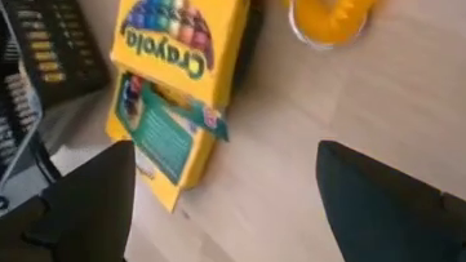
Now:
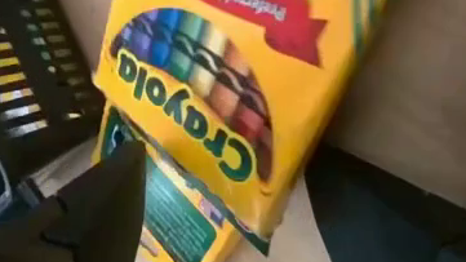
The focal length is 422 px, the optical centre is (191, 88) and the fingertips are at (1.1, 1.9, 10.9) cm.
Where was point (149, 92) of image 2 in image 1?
[145, 48]
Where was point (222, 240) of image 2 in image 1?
[197, 143]
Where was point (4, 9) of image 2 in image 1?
[42, 4]
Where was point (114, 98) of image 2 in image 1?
[124, 61]
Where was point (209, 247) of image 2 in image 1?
[189, 152]
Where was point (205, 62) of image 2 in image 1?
[174, 16]
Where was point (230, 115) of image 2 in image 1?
[190, 40]
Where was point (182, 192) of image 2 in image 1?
[171, 117]
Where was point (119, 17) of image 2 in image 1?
[125, 7]
